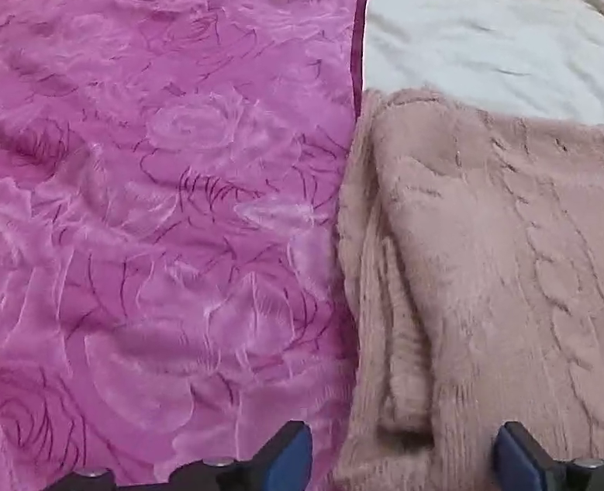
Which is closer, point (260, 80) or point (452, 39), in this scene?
point (260, 80)

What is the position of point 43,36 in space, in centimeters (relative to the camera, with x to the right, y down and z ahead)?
(-20.9, -16.6, 40.7)

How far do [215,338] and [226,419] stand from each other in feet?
0.113

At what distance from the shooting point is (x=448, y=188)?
0.816 feet

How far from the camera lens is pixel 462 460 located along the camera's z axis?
147 mm

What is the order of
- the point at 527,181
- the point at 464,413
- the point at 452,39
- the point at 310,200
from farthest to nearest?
the point at 452,39, the point at 310,200, the point at 527,181, the point at 464,413

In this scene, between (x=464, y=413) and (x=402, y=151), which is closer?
(x=464, y=413)

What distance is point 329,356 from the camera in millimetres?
232

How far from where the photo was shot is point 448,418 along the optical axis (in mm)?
153

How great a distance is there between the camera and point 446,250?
0.202 meters

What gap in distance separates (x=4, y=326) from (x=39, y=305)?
0.019m

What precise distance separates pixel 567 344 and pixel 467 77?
0.265 m

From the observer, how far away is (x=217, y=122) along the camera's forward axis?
340mm

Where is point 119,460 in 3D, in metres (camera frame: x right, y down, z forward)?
(-0.070, 0.077, 0.197)

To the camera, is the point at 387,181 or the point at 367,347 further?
the point at 387,181

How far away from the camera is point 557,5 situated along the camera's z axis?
1.647 ft

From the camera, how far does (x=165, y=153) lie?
31.7 cm

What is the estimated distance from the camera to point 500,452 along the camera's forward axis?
0.428 feet

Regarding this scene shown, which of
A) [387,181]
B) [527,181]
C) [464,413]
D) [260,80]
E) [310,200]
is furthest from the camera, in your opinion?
[260,80]

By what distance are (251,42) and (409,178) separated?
0.771ft

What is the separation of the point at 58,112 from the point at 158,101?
6.5cm

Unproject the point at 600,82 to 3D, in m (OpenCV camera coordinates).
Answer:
(0.231, -0.136, 0.406)

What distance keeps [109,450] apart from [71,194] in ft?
0.482
